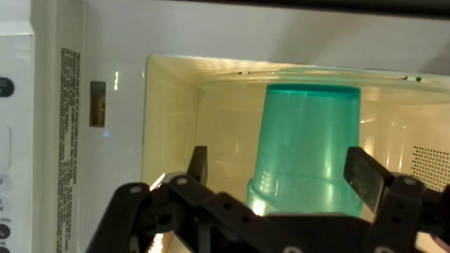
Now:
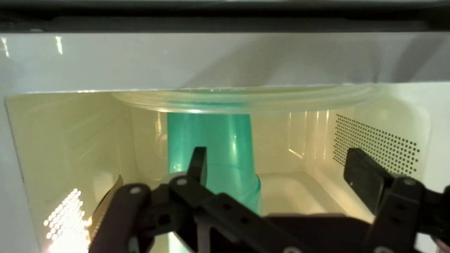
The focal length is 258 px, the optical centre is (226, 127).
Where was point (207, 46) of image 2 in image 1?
[345, 25]
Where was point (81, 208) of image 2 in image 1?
hidden
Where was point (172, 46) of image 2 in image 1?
[312, 22]
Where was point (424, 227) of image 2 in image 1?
on the gripper
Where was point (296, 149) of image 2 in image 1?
hidden
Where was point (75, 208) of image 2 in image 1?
hidden
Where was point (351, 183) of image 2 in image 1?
on the gripper
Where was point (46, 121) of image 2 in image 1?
[161, 96]
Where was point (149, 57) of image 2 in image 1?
[288, 31]
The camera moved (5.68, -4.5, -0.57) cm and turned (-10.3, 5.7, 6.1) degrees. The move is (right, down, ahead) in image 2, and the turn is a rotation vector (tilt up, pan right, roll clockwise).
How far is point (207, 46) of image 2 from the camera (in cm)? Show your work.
Same point in image 1: (345, 25)
Lens distortion: small
Corrected for the turn = (345, 25) rotated by (10.3, -5.7, -6.1) degrees = (310, -40)
Parallax in x = 310 − 207 = 103 px
Pixels from centre = 310 − 226 = 84 px
Depth = (focal length × move right − pixels from centre × move ahead) ÷ parallax = (258 × 5.68 − 84 × (-0.57)) ÷ 103 = (1465.44 − (-47.88)) ÷ 103 = 1513.32 ÷ 103 = 14.7 cm
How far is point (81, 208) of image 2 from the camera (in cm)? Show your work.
Same point in image 1: hidden, so can't triangulate
Depth by eye ≈ 22.6 cm
